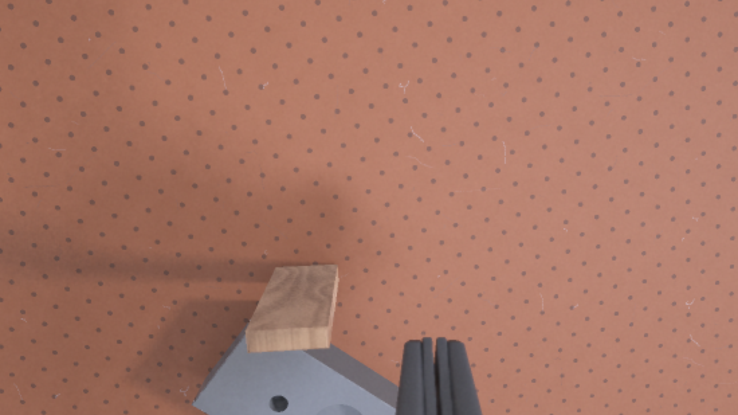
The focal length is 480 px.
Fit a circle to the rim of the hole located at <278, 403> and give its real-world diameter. 0.7 cm
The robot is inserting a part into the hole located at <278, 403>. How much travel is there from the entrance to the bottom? 0.7 cm
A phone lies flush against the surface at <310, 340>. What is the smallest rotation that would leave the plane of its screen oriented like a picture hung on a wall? 89°
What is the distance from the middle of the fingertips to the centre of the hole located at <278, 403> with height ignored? 7.6 cm
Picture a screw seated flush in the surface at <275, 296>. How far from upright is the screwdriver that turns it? 90°
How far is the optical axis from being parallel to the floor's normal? 15°
